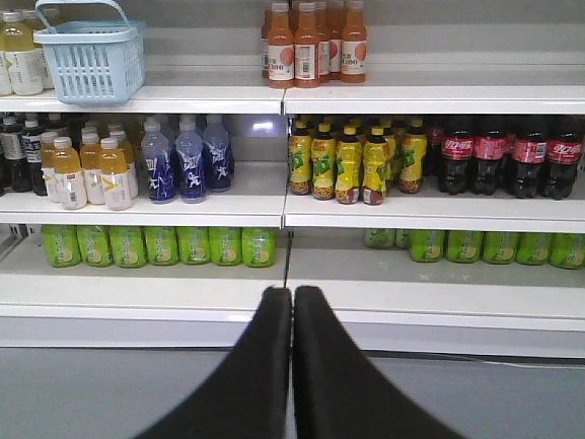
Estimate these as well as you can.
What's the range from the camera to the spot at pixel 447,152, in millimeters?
Roughly 1317 mm from the viewpoint.
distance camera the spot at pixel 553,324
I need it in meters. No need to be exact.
I'd estimate 1.30 m.
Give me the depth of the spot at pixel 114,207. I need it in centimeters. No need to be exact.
Estimated at 130 cm.
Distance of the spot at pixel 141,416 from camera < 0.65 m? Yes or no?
No.
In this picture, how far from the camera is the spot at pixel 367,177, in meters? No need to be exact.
About 1.29 m.
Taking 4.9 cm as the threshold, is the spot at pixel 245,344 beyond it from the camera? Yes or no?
Yes.
